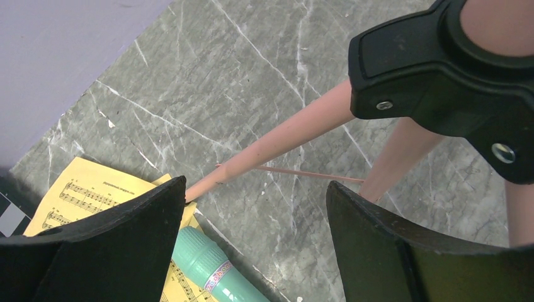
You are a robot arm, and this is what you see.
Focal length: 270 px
### Suppose each object is pasted where the other one was. Is the mint-green tube seen at x=199, y=257 now to the left or right of the yellow sheet music seen at x=91, y=187?
Left.

### If the yellow sheet music seen at x=91, y=187 and the mint-green tube seen at x=199, y=257 were packed into a tray keeping their left-to-right order from the photo, which end would the mint-green tube seen at x=199, y=257 go in, right or left?
Right.

